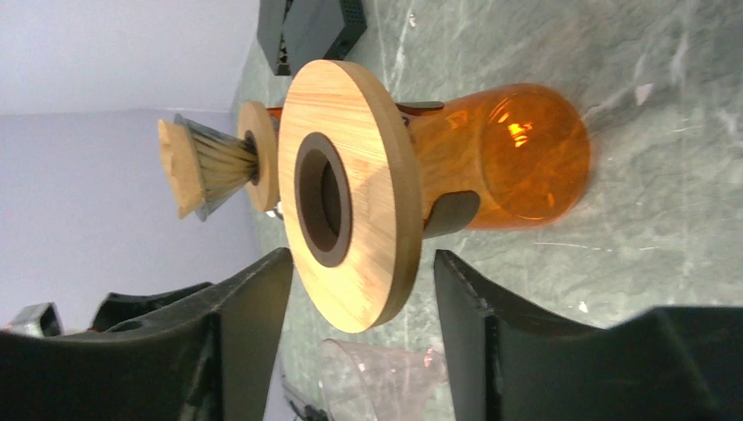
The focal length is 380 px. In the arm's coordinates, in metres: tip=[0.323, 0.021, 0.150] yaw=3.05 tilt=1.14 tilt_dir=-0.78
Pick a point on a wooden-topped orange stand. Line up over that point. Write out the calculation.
Wooden-topped orange stand: pixel (400, 173)
Where the gripper would land: (513, 224)
Offset right in the picture ≈ 0.023 m (measured in the arm's xy plane; from this camera angle, the point appears left of the landing spot)
Offset up in the picture ≈ 0.036 m
Picture right, in the arm's axes = (cos(yaw), sin(yaw)) = (cos(3.05), sin(3.05)) = (-0.996, 0.091)
Picture up, in the arm's axes = (-sin(yaw), cos(yaw)) = (-0.091, -0.996)
Move = offset right · picture right + offset up · picture up = 0.023 · (-0.996, 0.091) + 0.036 · (-0.091, -0.996) = (-0.026, -0.034) m
Goal = tip + move = (0.323, 0.021) + (-0.026, -0.034) = (0.297, -0.013) m
Distance to move = √((-0.026)² + (-0.034)²) = 0.043 m
Already lined up (within 0.02 m)? 0.043 ≥ 0.02, so no
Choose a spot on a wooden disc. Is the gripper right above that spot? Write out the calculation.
Wooden disc: pixel (339, 105)
Where the gripper would land: (513, 224)
Offset right in the picture ≈ -0.013 m
Offset up in the picture ≈ 0.058 m
Picture right, in the arm's axes = (cos(yaw), sin(yaw)) = (cos(3.05), sin(3.05)) = (-0.996, 0.091)
Picture up, in the arm's axes = (-sin(yaw), cos(yaw)) = (-0.091, -0.996)
Move = offset right · picture right + offset up · picture up = -0.013 · (-0.996, 0.091) + 0.058 · (-0.091, -0.996) = (0.008, -0.059) m
Goal = tip + move = (0.323, 0.021) + (0.008, -0.059) = (0.331, -0.038) m
Distance to move = √(0.008² + (-0.059)²) = 0.060 m
Lined up (within 0.02 m)? 0.060 ≥ 0.02, so no
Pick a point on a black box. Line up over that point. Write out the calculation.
Black box: pixel (323, 22)
Where the gripper would land: (513, 224)
Offset right in the picture ≈ -0.281 m
Offset up in the picture ≈ 0.146 m
Picture right, in the arm's axes = (cos(yaw), sin(yaw)) = (cos(3.05), sin(3.05)) = (-0.996, 0.091)
Picture up, in the arm's axes = (-sin(yaw), cos(yaw)) = (-0.091, -0.996)
Move = offset right · picture right + offset up · picture up = -0.281 · (-0.996, 0.091) + 0.146 · (-0.091, -0.996) = (0.267, -0.171) m
Goal = tip + move = (0.323, 0.021) + (0.267, -0.171) = (0.590, -0.150) m
Distance to move = √(0.267² + (-0.171)²) = 0.317 m
Already lined up (within 0.02 m)? 0.317 ≥ 0.02, so no
